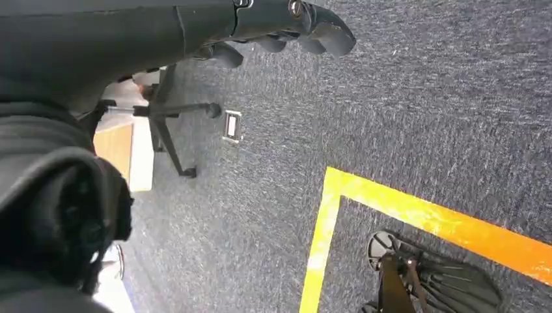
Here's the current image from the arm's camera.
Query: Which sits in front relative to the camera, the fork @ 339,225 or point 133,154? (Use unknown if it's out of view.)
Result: unknown
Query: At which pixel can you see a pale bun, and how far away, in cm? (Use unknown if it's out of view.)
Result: unknown
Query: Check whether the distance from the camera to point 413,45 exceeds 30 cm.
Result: Yes
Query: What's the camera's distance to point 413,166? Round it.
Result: 50 cm
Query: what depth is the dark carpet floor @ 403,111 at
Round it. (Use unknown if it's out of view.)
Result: 51 cm
